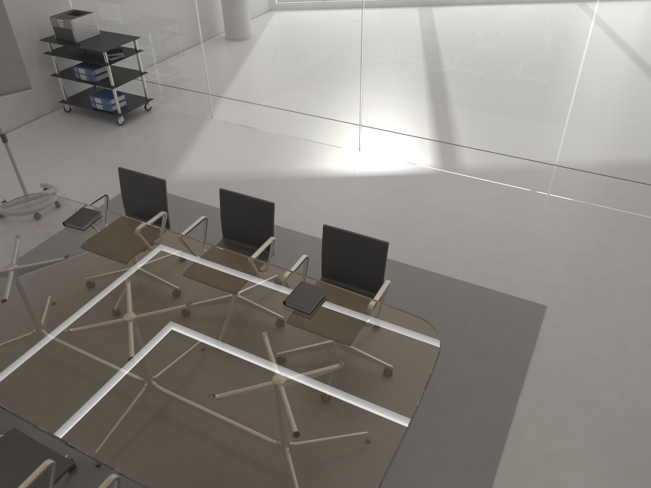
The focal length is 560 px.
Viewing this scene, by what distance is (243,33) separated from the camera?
224 inches

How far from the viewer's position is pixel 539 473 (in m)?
2.95

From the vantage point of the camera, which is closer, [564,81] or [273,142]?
[564,81]

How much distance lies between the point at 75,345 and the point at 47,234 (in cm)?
106

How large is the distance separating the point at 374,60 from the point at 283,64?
1005mm

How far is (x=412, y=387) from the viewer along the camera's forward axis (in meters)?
2.50

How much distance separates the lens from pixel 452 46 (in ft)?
15.7

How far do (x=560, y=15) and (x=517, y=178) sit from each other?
1435 mm

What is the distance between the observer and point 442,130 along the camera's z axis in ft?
17.2

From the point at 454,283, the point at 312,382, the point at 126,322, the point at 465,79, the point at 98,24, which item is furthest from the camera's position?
the point at 98,24

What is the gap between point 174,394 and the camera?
8.19 ft

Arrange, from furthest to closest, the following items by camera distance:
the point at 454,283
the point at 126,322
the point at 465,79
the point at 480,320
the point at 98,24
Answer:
the point at 98,24
the point at 465,79
the point at 454,283
the point at 480,320
the point at 126,322

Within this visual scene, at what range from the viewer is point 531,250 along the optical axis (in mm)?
4455

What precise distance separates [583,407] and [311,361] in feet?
5.67

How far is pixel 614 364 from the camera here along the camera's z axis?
3.52 metres

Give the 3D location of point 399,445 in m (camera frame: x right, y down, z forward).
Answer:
(0.30, 0.82, 2.28)

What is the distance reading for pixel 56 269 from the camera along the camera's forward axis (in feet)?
10.6

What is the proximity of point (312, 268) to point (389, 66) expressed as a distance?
83.1 inches

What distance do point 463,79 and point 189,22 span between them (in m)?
2.98

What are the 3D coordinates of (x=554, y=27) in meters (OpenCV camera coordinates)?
(1.76, -1.67, 4.35)

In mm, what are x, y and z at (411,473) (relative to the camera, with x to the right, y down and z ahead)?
(448, 1200, 2953)

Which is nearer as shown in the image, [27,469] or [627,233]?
[27,469]

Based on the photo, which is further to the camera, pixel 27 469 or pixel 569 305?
pixel 569 305
